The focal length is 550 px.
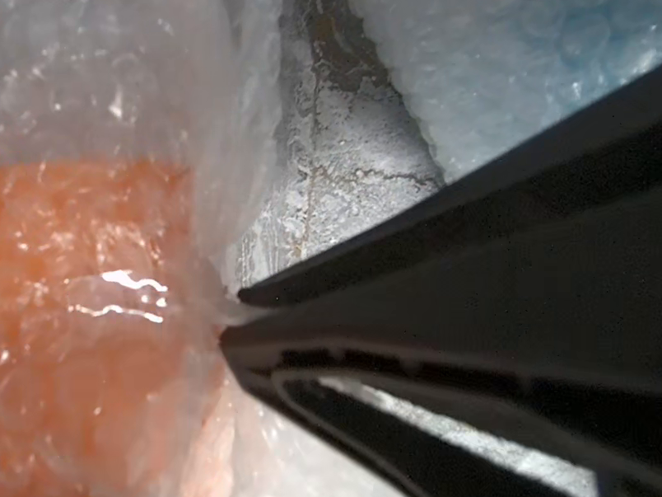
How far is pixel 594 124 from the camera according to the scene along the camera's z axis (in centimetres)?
8.6

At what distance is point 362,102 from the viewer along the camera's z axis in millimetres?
223

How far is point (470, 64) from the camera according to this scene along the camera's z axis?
0.183 m

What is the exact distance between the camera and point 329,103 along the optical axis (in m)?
0.216

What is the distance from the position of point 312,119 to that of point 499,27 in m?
0.063

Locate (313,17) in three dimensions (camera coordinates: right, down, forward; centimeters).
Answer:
(-0.9, -7.9, 21.6)

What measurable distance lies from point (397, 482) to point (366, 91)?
15.0 cm

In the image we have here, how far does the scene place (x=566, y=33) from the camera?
6.68 inches

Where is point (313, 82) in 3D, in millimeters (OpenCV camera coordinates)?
(-9, -57, 213)

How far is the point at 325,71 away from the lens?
216 mm

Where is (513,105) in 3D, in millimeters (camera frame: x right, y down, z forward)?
(46, -37, 181)

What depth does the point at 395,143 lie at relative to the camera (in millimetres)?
229

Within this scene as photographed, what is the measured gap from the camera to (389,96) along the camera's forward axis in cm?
23.0

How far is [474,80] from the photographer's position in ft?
0.608
